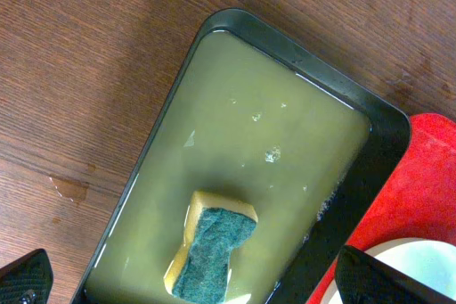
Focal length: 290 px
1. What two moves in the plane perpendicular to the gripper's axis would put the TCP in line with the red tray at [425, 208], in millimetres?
239mm to the right and 103mm down
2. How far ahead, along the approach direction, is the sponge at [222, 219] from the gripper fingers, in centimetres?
about 11.6cm
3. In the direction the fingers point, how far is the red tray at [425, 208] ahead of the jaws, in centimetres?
about 17.6cm
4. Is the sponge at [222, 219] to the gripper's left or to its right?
right
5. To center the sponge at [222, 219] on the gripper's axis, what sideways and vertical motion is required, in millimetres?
21mm to the right and 72mm down
